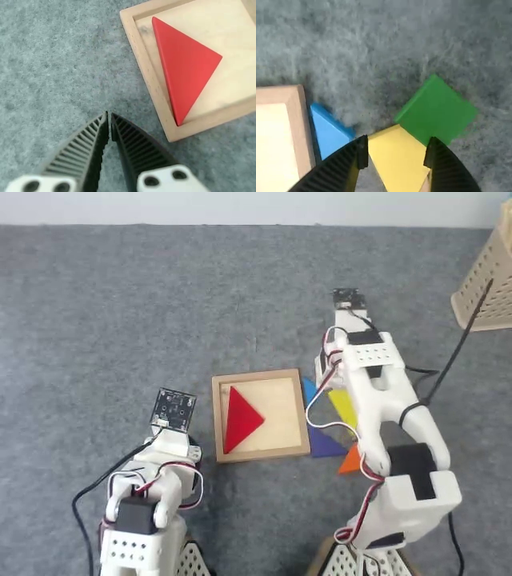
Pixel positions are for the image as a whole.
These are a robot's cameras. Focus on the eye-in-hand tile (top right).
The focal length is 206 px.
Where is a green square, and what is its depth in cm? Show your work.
Pixel: (437, 109)
Opposite edges: (416, 138), (456, 92)
Apparent span = sqrt((456 - 416)^2 + (138 - 92)^2) = 61 px
True span ≈ 3.7 cm
Depth = focal length * true span / apparent span = 206 * 3.7 / 61 = 12.5 cm
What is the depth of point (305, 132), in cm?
13.5
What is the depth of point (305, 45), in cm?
12.8
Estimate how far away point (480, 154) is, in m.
0.141
